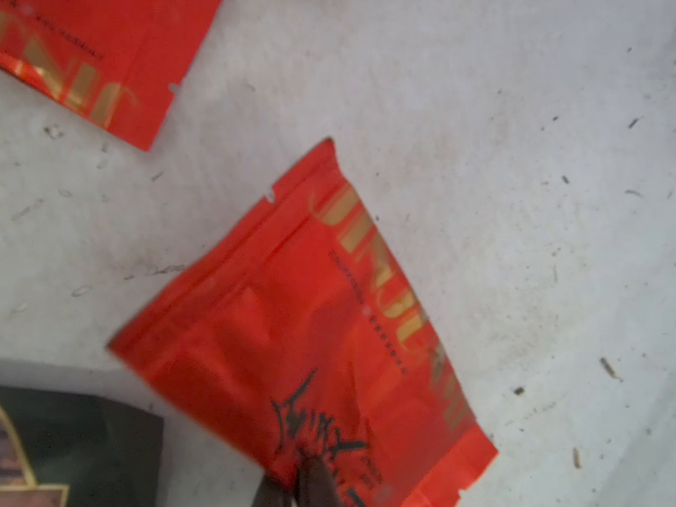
**If crop_x is updated from the black sachet at 94,470's center x to the red packet at 303,311's center x, does the crop move toward the right or left?**
right

**Drawing a vertical divider line midway between the red packet at 303,311 and the black sachet at 94,470, which side of it is the red packet at 303,311 on, right or left?**
right

